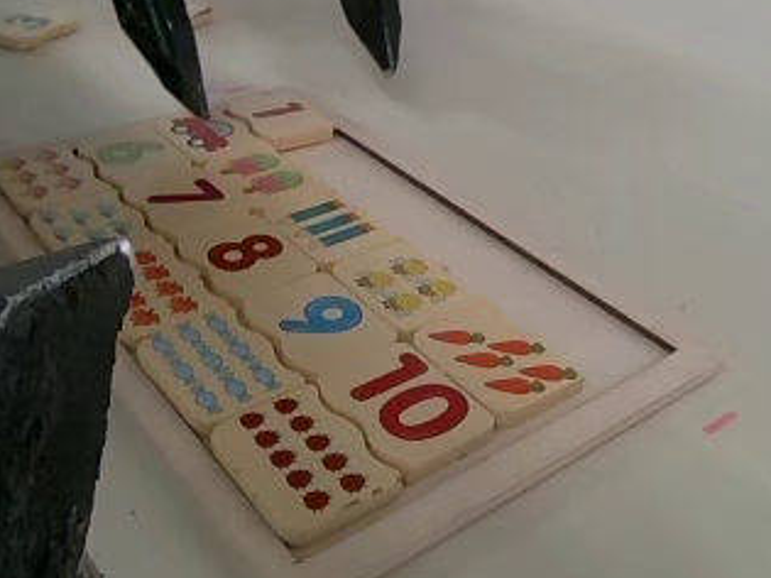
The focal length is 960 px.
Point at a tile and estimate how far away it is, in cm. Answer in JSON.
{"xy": [302, 461], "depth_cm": 20.5}
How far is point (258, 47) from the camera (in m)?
0.419
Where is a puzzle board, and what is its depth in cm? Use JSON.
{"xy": [334, 326], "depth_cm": 24.5}
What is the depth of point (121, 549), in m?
0.189
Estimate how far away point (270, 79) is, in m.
0.392
